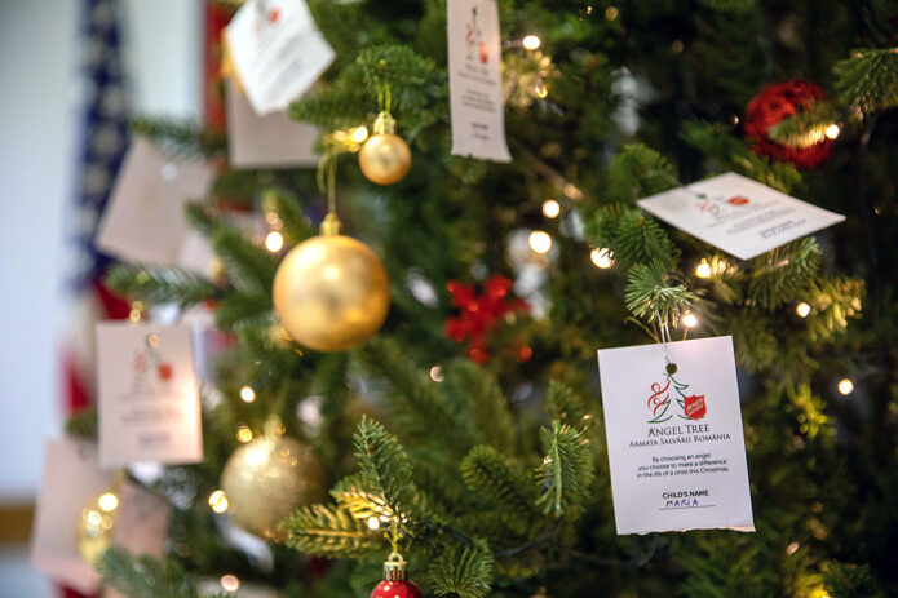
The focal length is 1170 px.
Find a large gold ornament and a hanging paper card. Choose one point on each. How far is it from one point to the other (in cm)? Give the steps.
Large gold ornament: at (331, 291), depth ~ 65.0 cm
Hanging paper card: at (738, 213), depth ~ 58.5 cm
Offset across the image ~ 21.3 cm
Depth offset = 65.0 - 58.5 = 6.5 cm
Total distance = sqrt(offset across the image**2 + depth offset**2) = sqrt(21.3**2 + 6.5**2) = 22.3 cm
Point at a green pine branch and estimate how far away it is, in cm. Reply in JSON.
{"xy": [160, 284], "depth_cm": 77.1}
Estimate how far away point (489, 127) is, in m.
0.62
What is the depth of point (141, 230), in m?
0.85
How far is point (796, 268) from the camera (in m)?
0.55
